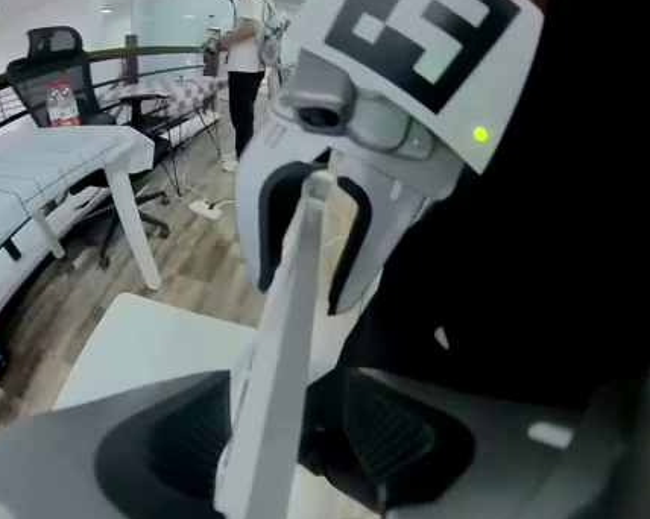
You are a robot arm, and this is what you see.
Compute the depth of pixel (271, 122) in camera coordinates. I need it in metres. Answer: approx. 0.117 metres
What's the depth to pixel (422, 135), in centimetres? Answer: approx. 10.8 centimetres
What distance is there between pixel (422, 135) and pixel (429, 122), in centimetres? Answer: approx. 2.1 centimetres
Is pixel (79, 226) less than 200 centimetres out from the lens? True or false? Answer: true
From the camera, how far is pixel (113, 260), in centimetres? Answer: approx. 89.3 centimetres
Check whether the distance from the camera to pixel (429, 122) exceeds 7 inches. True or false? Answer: false
